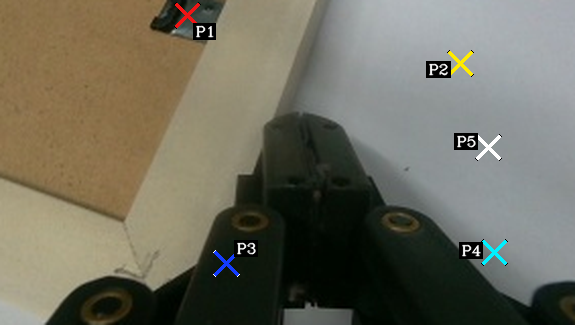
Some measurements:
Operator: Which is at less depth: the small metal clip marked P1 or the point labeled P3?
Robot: The point labeled P3.
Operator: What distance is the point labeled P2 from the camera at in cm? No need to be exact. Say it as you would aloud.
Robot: Thirteen centimetres.
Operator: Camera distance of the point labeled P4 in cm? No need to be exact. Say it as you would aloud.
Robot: Eleven centimetres.
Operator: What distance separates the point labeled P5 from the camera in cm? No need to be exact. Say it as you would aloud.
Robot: Twelve centimetres.
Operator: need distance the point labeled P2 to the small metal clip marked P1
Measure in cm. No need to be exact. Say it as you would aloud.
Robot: Eight centimetres.
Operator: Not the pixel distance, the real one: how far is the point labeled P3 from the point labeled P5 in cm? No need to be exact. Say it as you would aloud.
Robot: Eight centimetres.
